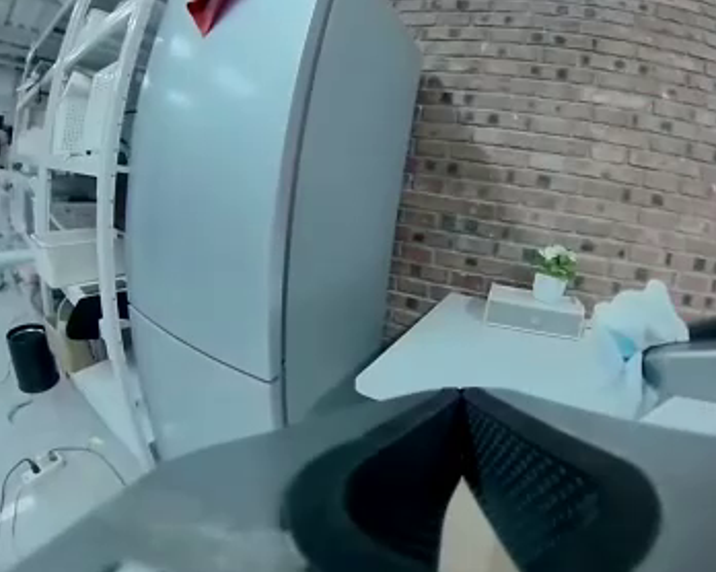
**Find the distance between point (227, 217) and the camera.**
Approximately 52.0 centimetres

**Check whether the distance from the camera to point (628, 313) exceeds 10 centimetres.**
Yep

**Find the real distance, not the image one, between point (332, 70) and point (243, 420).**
Approximately 67.4 centimetres

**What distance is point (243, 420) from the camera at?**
Approximately 62.1 centimetres

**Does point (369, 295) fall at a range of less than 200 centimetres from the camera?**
Yep

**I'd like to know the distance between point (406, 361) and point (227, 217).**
Approximately 39.3 centimetres

